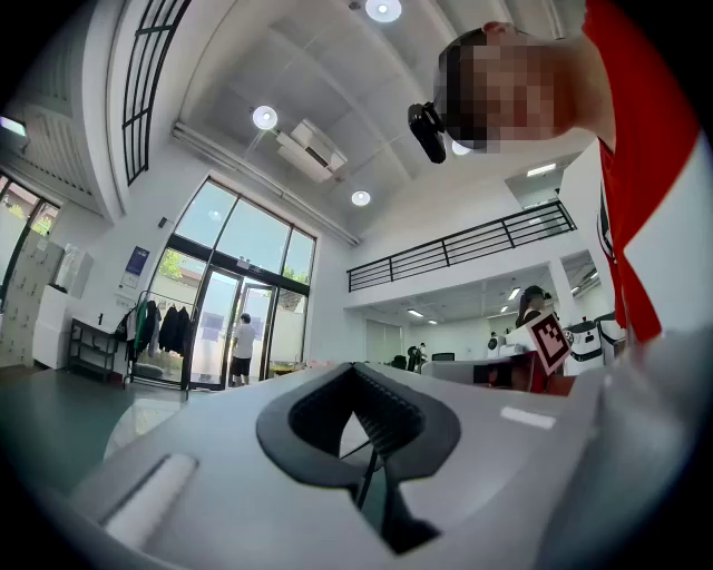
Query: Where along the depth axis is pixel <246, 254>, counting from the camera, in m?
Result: 2.976 m.
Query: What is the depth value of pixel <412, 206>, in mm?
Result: 4121 mm.
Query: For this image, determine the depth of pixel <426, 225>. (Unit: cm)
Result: 373.0 cm.
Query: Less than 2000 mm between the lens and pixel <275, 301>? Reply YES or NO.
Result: NO.
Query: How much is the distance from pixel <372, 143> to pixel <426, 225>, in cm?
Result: 234.1 cm.
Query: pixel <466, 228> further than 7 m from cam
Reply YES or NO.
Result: NO.
